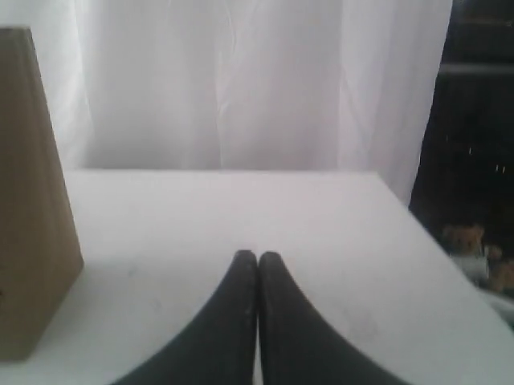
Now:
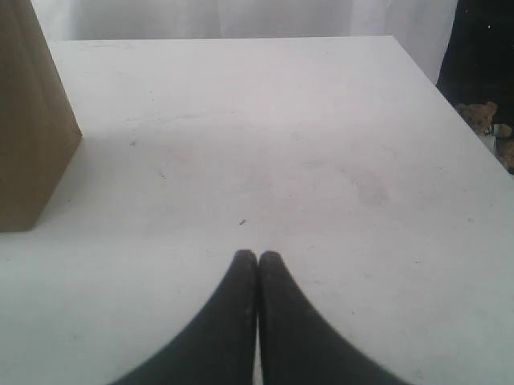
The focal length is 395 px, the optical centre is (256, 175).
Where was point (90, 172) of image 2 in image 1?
[88, 301]
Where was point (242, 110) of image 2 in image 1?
[237, 238]
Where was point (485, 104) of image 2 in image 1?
[472, 226]
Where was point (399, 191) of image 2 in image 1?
[389, 326]
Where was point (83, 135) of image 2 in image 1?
[85, 263]
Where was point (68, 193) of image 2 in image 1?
[65, 324]
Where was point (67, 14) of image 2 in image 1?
[82, 146]
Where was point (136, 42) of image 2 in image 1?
[143, 172]
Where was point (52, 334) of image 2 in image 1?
out of view
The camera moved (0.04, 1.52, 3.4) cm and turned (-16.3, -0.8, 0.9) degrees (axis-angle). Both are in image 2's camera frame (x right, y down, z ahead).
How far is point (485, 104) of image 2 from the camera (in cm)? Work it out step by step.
Match in image 1: (472, 226)
Lens distortion: small
Without the rotation = (472, 226) rotated by (16.3, 0.8, -0.9) degrees = (480, 109)
Shift in x = 480 - 485 = -5 px, too small to triangulate
Estimated depth ≈ 158.1 cm
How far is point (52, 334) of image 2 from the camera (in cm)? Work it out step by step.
Match in image 1: out of view, so can't triangulate
Estimated depth ≈ 26.4 cm
